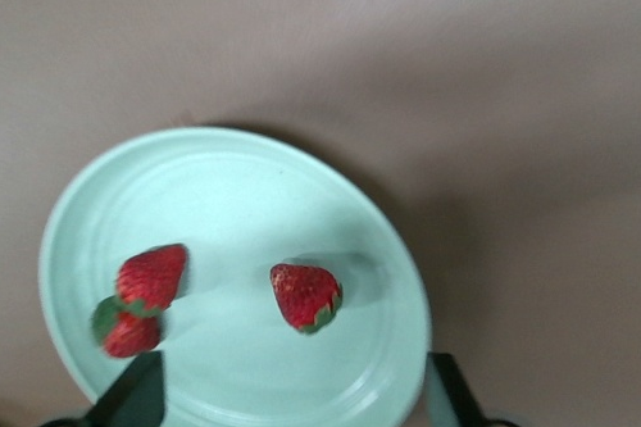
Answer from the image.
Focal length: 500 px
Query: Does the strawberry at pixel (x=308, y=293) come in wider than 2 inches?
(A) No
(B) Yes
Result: (A)
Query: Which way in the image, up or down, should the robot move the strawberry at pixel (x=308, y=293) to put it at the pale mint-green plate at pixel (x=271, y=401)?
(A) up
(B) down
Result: (B)
